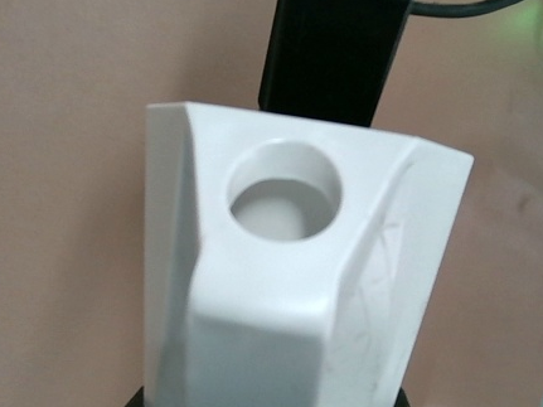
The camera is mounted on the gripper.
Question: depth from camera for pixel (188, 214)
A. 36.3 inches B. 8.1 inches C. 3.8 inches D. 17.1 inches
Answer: C. 3.8 inches

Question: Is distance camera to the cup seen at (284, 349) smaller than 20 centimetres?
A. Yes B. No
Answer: A. Yes

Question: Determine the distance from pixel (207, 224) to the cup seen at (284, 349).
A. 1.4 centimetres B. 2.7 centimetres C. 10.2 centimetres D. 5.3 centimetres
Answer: B. 2.7 centimetres

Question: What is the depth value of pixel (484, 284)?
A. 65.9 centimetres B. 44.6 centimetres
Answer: A. 65.9 centimetres

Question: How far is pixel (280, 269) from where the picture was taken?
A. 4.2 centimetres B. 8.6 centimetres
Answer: B. 8.6 centimetres

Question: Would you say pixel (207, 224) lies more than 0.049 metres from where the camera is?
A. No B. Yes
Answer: B. Yes

